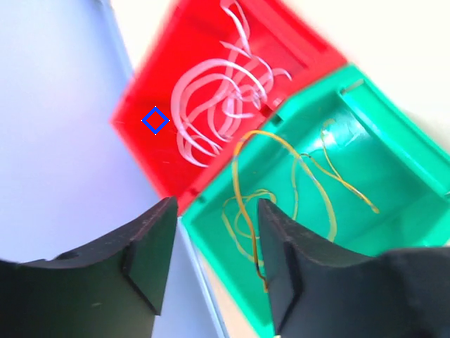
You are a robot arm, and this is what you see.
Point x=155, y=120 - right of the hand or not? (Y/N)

N

